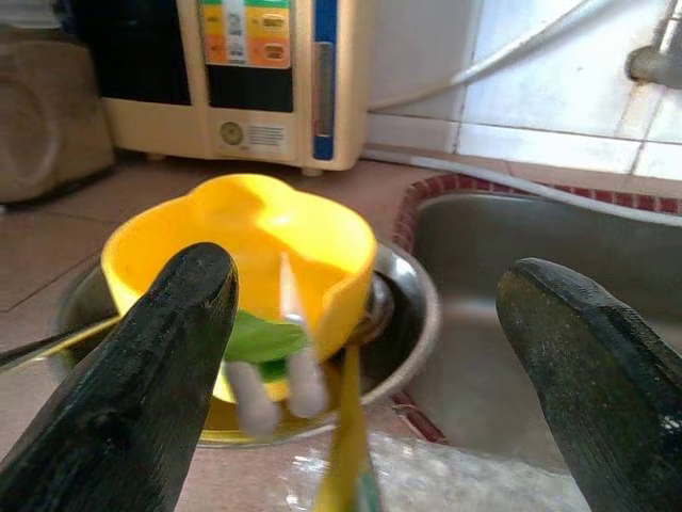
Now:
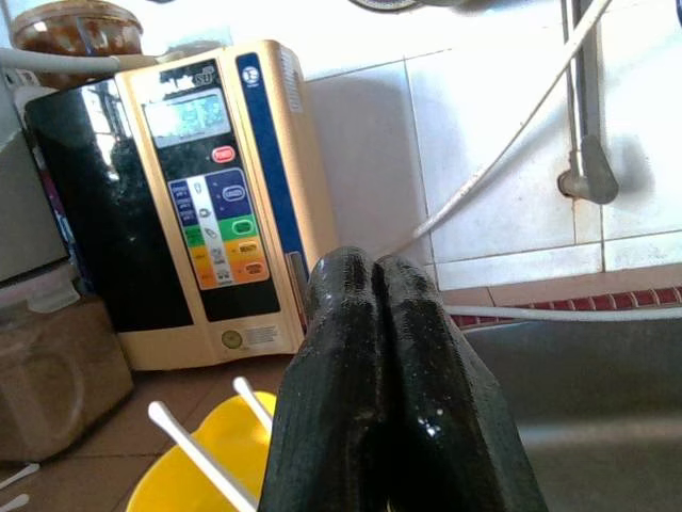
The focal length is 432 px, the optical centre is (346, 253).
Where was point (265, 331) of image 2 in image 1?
[271, 132]
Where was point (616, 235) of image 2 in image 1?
[664, 137]
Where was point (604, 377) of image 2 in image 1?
[595, 273]
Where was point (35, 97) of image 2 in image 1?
out of view
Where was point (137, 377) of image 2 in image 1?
[120, 155]
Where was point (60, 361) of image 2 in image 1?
[31, 98]
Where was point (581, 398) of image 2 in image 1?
hidden
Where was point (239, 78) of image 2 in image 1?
out of view
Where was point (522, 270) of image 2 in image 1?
[550, 151]
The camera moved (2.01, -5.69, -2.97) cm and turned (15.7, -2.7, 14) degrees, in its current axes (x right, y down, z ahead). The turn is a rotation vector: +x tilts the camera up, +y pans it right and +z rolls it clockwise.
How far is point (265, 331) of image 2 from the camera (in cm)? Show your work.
Match in image 1: (271, 132)
Lens distortion: small
With the camera's turn undone = (271, 132) rotated by (-15.7, 2.7, -14) degrees = (282, 271)
Shift in y = 271 - 331 = -60 px
Pixels from centre = 271 - 253 = 18 px
Depth = (focal length · move down - pixels from centre · move ahead) / shift = (432 · (-5.69) - 18 · (-2.97)) / (-60) = (-2458.08 - (-53.46)) / (-60) = -2404.62 / (-60) = 40.1 cm
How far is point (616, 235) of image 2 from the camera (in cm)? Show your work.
Match in image 1: (664, 137)
Lens distortion: small
With the camera's turn undone = (664, 137) rotated by (-15.7, 2.7, -14) degrees = (654, 182)
Shift in y = 182 - 235 = -53 px
Pixels from centre = 182 - 253 = -71 px
Depth = (focal length · move down - pixels from centre · move ahead) / shift = (432 · (-5.69) - (-71) · (-2.97)) / (-53) = (-2458.08 - 210.87) / (-53) = -2668.95 / (-53) = 50.4 cm
